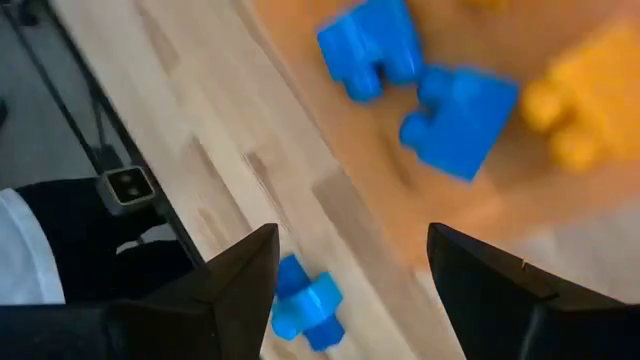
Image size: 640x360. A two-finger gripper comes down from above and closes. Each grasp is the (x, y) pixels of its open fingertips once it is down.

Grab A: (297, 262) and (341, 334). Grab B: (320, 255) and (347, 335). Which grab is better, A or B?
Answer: A

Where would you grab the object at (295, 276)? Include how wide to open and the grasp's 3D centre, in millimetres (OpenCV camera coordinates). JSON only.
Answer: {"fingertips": [[298, 260], [308, 342]], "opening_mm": 85, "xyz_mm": [-22, 114, 304]}

